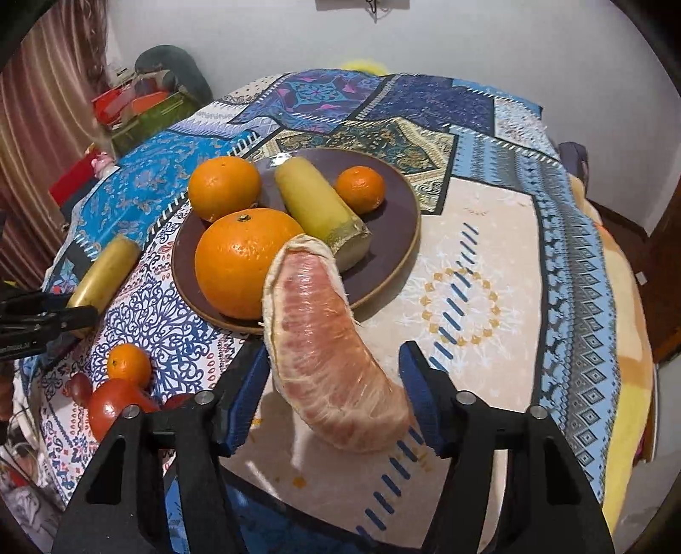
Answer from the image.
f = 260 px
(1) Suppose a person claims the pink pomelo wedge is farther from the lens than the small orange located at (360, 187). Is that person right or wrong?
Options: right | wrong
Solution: wrong
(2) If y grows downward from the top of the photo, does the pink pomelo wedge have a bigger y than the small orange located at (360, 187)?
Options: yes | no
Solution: yes
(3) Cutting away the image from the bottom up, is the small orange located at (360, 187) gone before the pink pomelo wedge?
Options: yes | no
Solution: no
